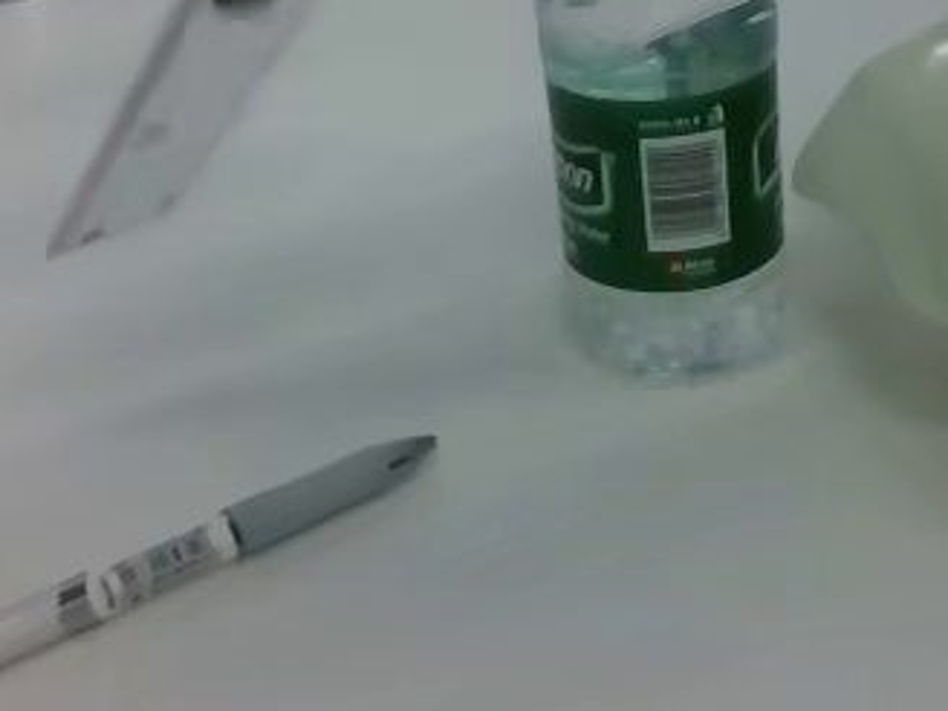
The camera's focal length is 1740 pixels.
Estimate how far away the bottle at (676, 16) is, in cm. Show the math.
True size ~ 5.8 cm
Edge pixels: (537, 23), (777, 11)
Apparent size = sqrt((777 - 537)**2 + (23 - 11)**2) = 240 px
Distance from the camera = focal length * true size / apparent size = 1740 * 5.8 / 240 = 42.0 cm
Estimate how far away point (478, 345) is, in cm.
48.4
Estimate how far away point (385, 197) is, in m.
0.572
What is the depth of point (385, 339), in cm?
48.9
